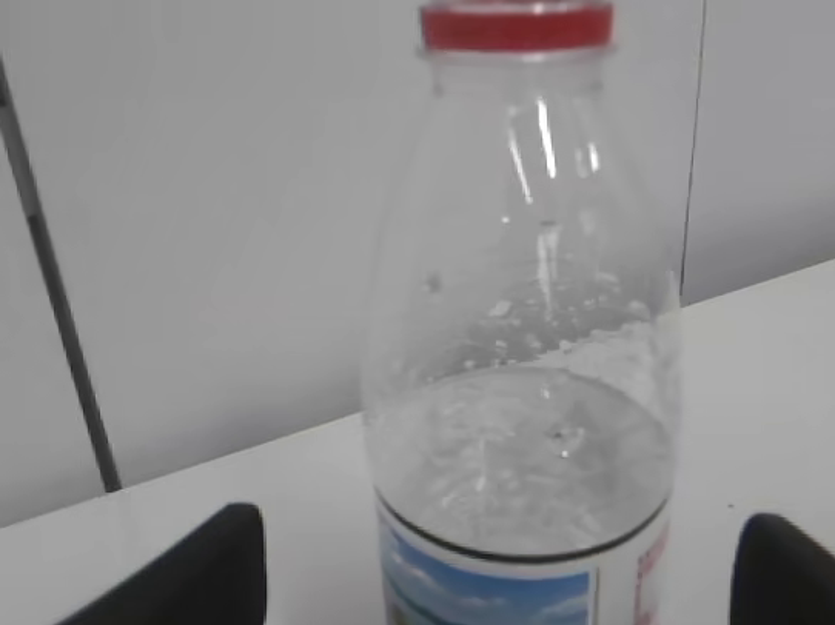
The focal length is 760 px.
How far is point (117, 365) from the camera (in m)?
0.346
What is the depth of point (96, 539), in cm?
32.1
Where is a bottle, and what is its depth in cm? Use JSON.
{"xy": [459, 388], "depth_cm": 12.9}
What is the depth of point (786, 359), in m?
0.454
